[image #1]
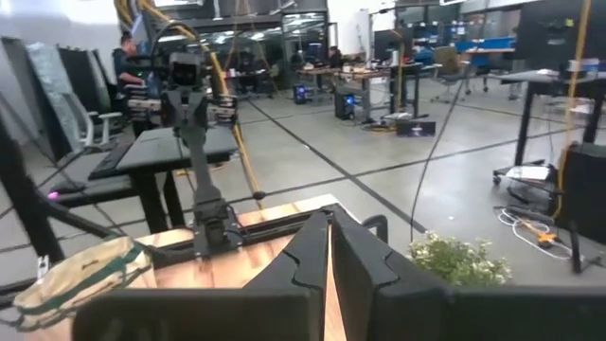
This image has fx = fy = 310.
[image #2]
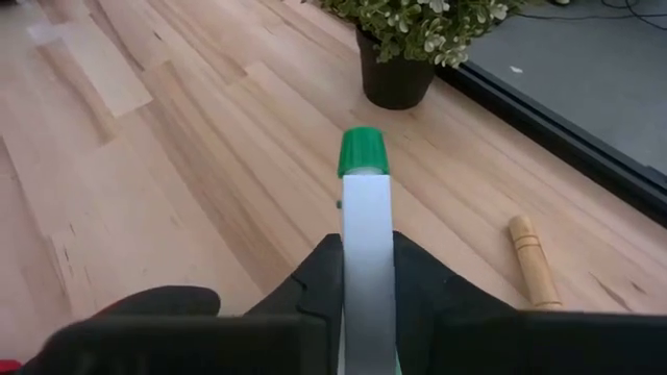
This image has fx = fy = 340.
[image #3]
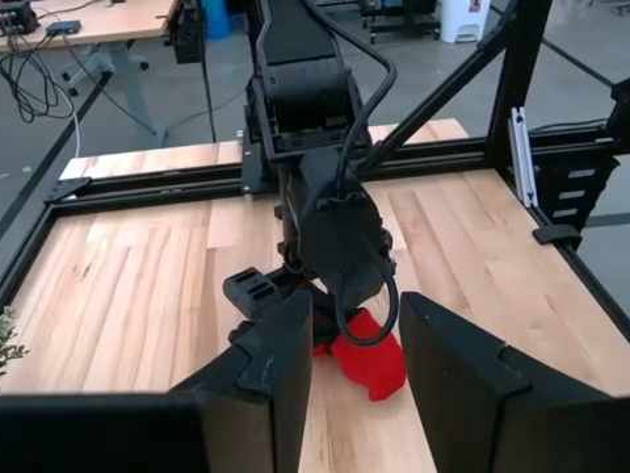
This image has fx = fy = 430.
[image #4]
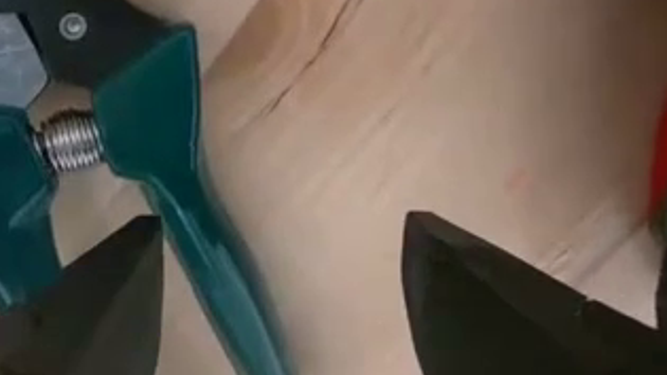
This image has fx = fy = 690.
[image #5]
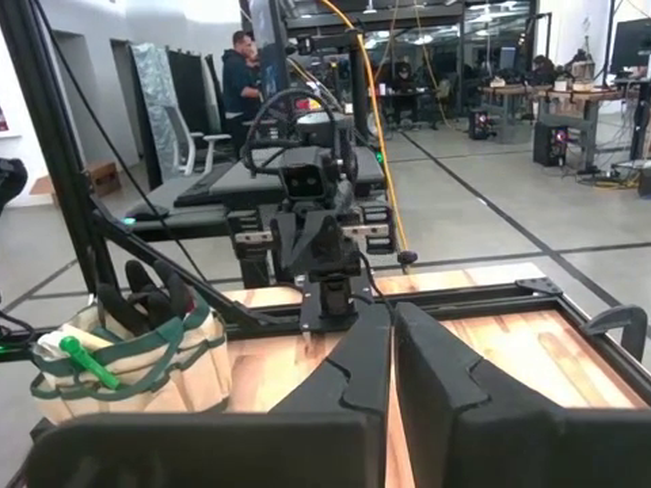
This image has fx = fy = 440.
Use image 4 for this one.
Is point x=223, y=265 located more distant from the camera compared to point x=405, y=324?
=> No
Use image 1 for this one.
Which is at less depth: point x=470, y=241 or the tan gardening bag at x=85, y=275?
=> The tan gardening bag at x=85, y=275
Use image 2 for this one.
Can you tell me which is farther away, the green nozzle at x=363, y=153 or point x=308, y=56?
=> Point x=308, y=56
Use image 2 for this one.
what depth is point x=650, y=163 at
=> 1.3 meters
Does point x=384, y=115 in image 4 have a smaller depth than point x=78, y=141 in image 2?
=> Yes
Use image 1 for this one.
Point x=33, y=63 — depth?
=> 4.0 meters
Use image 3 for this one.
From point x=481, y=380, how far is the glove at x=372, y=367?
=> 0.4 meters
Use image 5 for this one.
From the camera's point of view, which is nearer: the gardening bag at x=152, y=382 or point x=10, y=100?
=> The gardening bag at x=152, y=382
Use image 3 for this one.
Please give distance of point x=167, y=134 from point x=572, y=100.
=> 2.7 meters
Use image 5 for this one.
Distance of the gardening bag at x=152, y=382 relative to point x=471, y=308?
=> 0.5 meters
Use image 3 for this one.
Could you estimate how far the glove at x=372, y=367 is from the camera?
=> 0.4 meters
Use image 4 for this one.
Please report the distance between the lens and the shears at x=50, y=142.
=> 0.1 meters
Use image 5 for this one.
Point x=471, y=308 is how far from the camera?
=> 0.7 meters
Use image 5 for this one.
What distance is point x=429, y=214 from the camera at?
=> 3.8 meters
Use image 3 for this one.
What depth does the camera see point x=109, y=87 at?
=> 3.3 meters
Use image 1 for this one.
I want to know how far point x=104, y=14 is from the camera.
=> 5.0 meters
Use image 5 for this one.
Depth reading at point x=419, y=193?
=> 4.4 meters
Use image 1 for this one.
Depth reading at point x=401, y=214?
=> 2.6 meters
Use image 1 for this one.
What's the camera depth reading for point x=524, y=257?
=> 2.0 meters
